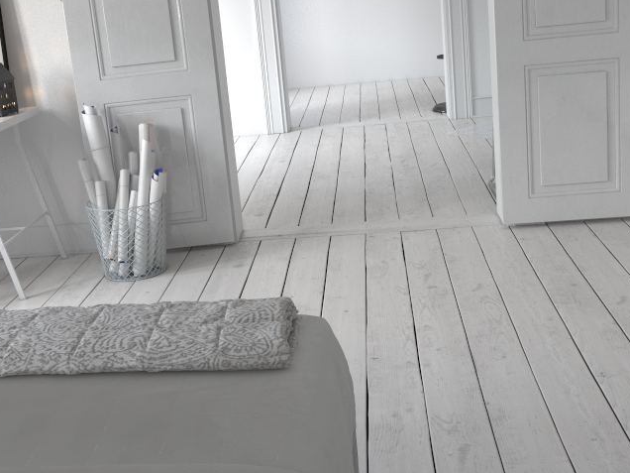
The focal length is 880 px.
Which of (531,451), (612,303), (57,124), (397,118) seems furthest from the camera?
(397,118)

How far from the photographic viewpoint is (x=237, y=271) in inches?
157

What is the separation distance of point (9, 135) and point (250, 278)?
1.48 m

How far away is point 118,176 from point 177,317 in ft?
7.77

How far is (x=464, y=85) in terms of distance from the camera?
23.3 ft

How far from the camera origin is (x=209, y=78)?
13.5ft

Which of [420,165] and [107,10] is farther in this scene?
[420,165]

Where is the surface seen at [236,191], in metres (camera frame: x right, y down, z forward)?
(-0.40, -0.23, 4.47)

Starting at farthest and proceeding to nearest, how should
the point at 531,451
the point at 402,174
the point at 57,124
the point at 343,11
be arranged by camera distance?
the point at 343,11
the point at 402,174
the point at 57,124
the point at 531,451

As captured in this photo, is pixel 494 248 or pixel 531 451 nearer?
pixel 531 451

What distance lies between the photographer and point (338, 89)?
9.55m

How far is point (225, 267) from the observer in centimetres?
407

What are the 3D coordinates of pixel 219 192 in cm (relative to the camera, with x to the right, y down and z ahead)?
(-47, -21, 428)

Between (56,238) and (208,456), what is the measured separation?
3.16 metres

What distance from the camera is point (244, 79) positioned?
7.19m

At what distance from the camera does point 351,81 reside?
991 centimetres

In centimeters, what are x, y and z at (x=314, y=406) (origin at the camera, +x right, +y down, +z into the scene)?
(0, 31, 162)

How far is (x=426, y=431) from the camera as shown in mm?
2528

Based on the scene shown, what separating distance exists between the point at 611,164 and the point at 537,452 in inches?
83.7

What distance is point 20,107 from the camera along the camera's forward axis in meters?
4.27

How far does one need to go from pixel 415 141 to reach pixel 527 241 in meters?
2.52

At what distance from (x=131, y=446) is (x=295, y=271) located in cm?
246

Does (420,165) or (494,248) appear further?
(420,165)
